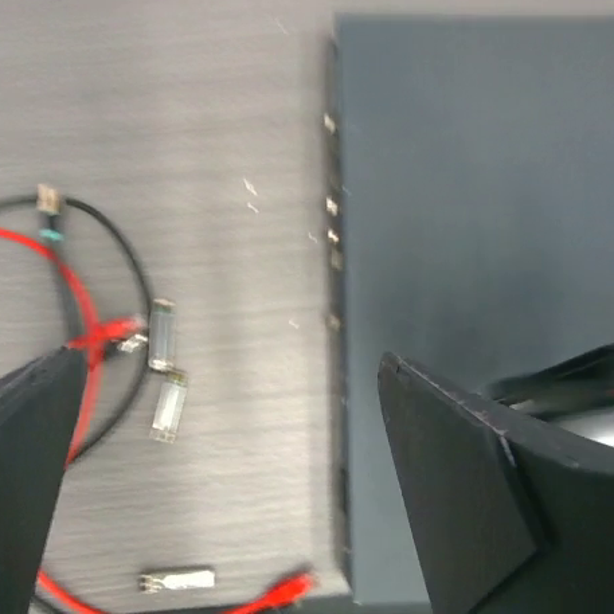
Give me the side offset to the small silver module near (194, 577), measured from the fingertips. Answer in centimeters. 3.4cm to the left
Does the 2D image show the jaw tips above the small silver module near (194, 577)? yes
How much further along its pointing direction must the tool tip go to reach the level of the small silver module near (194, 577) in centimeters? roughly 1.1cm
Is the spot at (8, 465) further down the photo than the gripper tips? yes
